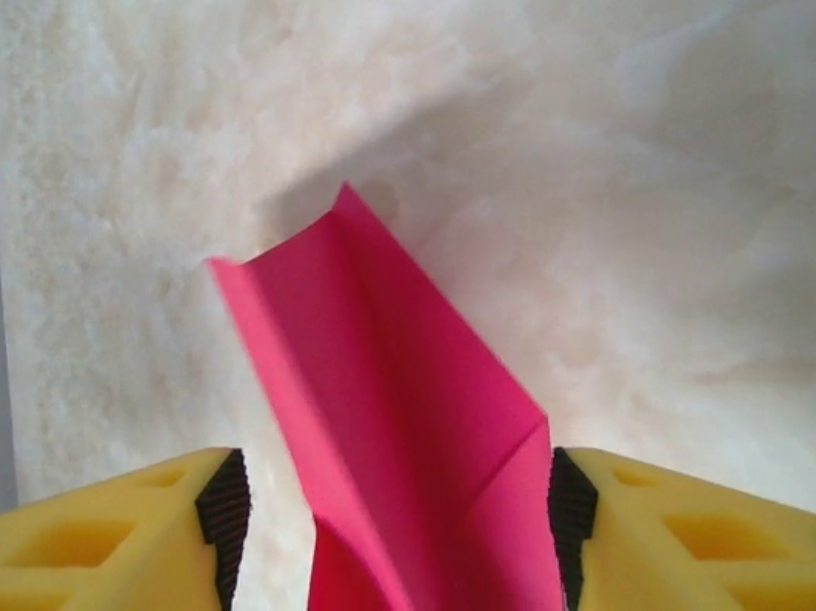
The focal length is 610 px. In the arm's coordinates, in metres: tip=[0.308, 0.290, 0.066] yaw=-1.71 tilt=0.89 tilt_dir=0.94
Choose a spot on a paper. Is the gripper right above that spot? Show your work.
Paper: at (396, 382)
Where the gripper would land: (597, 394)
Error right in the image ≈ -0.059 m
Error up in the image ≈ -0.008 m
Image right, in the arm's axes = (cos(yaw), sin(yaw)) = (cos(-1.71), sin(-1.71)) = (-0.139, -0.990)
Image up, in the arm's axes = (-sin(yaw), cos(yaw)) = (0.990, -0.139)
Move = error right × image right + error up × image up = -0.059 × (-0.139, -0.990) + (-0.008) × (0.990, -0.139) = (0.000, 0.060) m
Goal = tip + move = (0.308, 0.290) + (0.000, 0.060) = (0.308, 0.350) m
Length of the move = √(0.000² + 0.060²) = 0.060 m
Lined up (within 0.02 m)? 0.060 ≥ 0.02, so no
